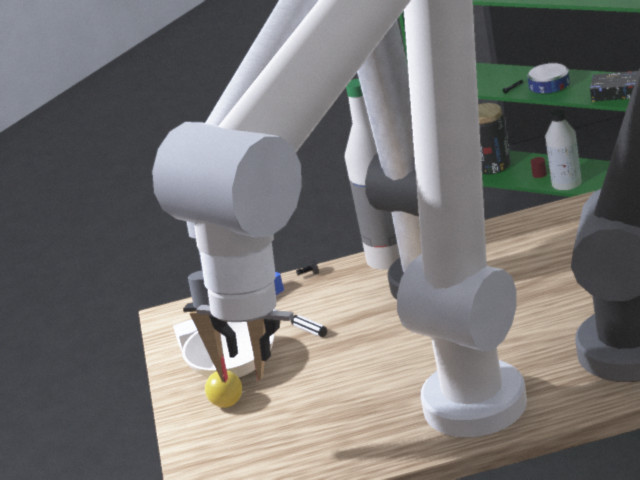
What's the z-distance of the ball at pixel [223, 391] from the camera?
[1] 1.04 metres [2] 0.53 metres [3] 2.04 metres [4] 0.27 metres
=> [3] 2.04 metres
Please report the distance between the lens and the screwdriver at pixel [309, 325].
[1] 2.18 metres [2] 1.12 metres
=> [1] 2.18 metres
Pick the farther one: the spot at pixel [193, 191] or the spot at pixel [610, 347].
[1] the spot at pixel [610, 347] [2] the spot at pixel [193, 191]
=> [1] the spot at pixel [610, 347]
What distance is the spot at pixel [411, 213] from the camera at?
[1] 0.49 metres [2] 2.14 metres [3] 1.02 metres [4] 4.49 metres
=> [2] 2.14 metres
does the spot at pixel [52, 415] sit closer to the lens than the spot at pixel [408, 131] does
[1] No [2] Yes
=> [1] No
Please report the distance between the lens and the spot at pixel [367, 67].
[1] 1.17 metres [2] 0.67 metres [3] 2.03 metres
=> [3] 2.03 metres
